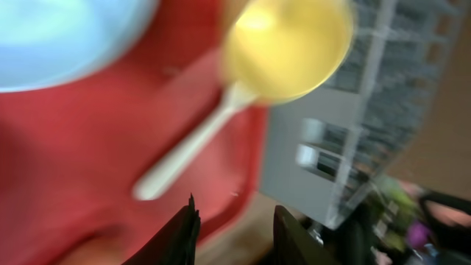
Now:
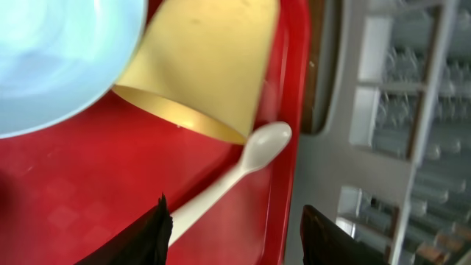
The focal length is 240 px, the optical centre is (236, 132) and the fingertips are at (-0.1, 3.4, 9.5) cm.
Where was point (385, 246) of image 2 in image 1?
[338, 161]
